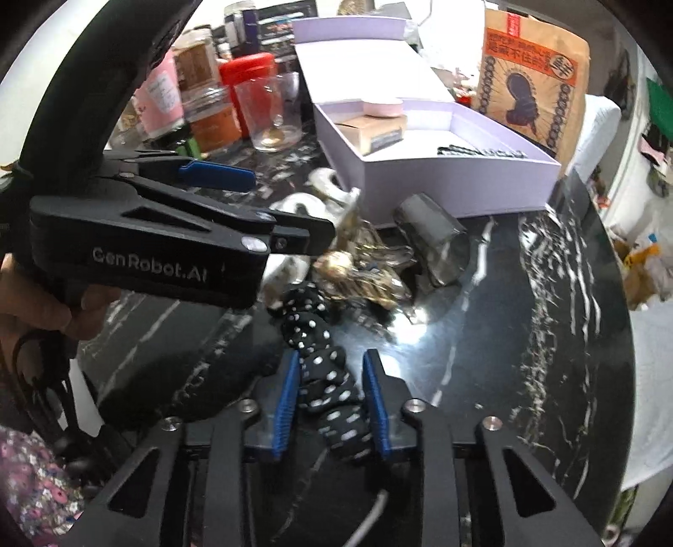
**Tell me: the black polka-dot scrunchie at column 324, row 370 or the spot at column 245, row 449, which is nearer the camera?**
The spot at column 245, row 449.

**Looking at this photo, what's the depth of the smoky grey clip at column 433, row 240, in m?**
Roughly 0.128 metres.

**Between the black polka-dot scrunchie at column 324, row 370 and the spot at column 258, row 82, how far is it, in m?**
Roughly 0.321 metres.

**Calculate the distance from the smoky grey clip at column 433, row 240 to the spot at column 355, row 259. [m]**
Roughly 0.044 metres.

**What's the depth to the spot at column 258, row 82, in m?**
Roughly 0.232 metres.

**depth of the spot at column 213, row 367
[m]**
Roughly 0.137 metres.

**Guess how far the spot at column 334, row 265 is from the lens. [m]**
Roughly 0.134 metres.

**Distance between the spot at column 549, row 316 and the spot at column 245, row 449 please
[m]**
Roughly 0.192 metres.

